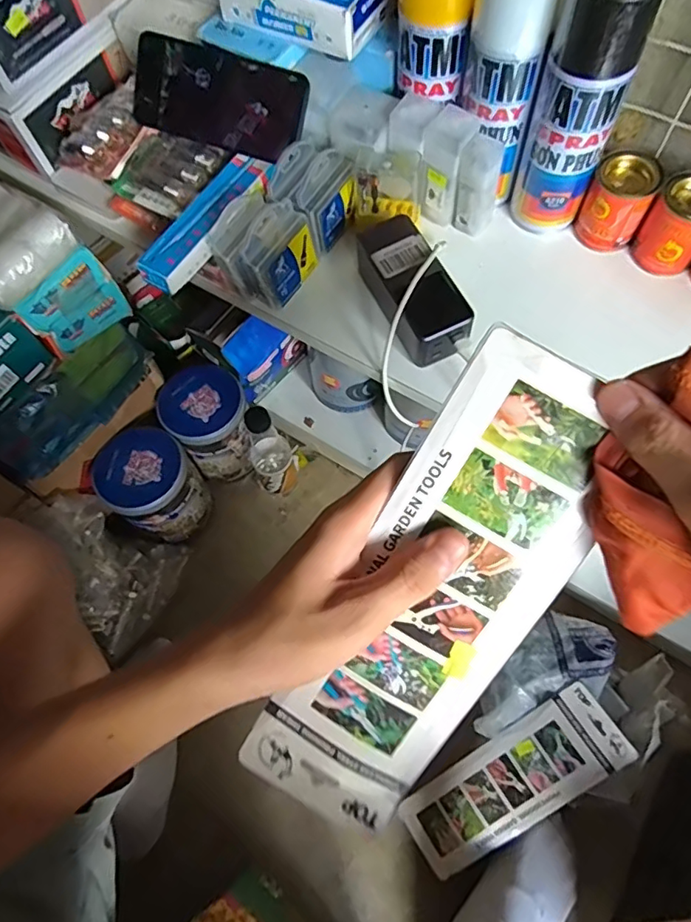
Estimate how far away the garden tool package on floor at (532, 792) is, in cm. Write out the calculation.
Opposite edges: (415, 843), (611, 718)
Real span: about 26.0 cm
Apparent span = sqrt((611 - 415)^2 + (843 - 718)^2) = 232 px
Focal length: about 540 px
Depth = focal length * real span / apparent span = 540 * 26.0 / 232 = 60.5 cm
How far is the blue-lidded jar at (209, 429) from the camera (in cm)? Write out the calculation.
Opposite edges: (209, 363), (209, 478)
Real span: about 16.6 cm
Apparent span = 478 - 363 = 115 px
Depth = focal length * real span / apparent span = 540 * 16.6 / 115 = 77.9 cm
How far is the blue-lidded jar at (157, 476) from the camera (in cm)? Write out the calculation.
Opposite edges: (109, 440), (197, 529)
Real span: about 17.1 cm
Apparent span = sqrt((197 - 109)^2 + (529 - 440)^2) = 125 px
Depth = focal length * real span / apparent span = 540 * 17.1 / 125 = 73.9 cm
